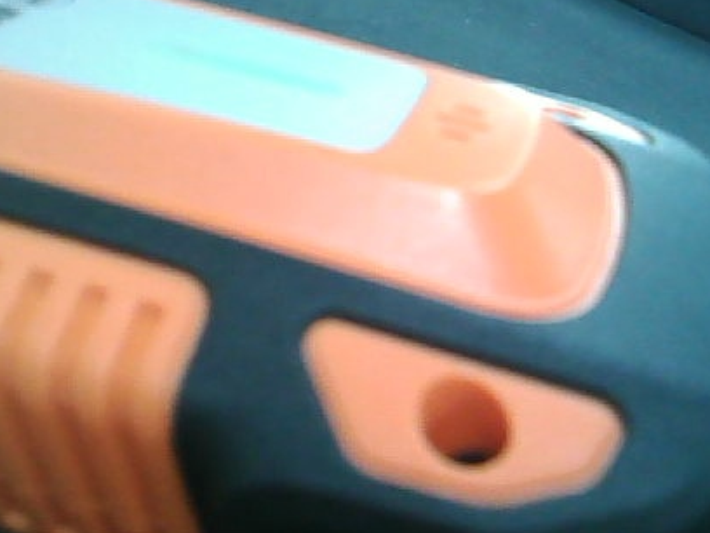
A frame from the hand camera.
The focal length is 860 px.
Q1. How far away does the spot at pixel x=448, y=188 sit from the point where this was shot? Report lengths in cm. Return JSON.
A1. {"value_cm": 7}

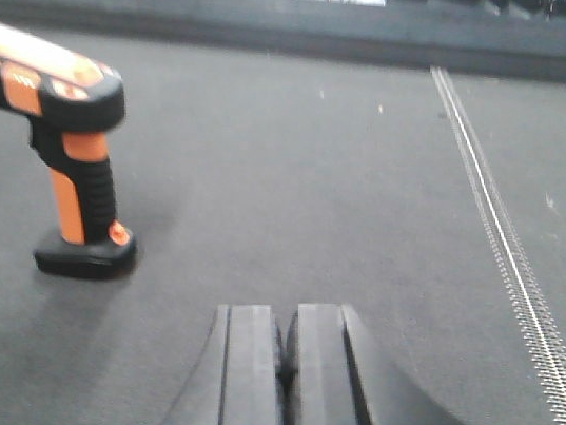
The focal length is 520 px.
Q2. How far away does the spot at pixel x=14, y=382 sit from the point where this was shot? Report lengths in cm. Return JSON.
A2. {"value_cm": 34}

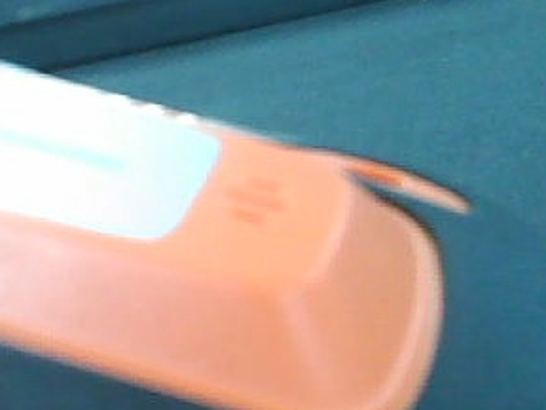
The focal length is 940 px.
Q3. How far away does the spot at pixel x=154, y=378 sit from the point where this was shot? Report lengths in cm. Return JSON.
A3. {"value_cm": 6}

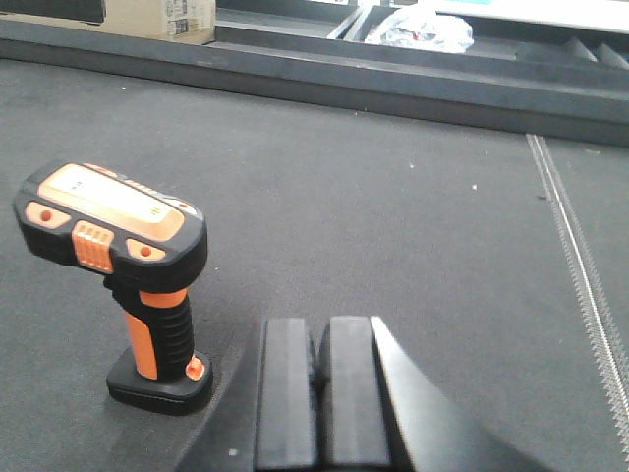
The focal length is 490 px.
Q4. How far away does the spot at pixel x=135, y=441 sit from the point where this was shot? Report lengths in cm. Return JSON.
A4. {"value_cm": 35}

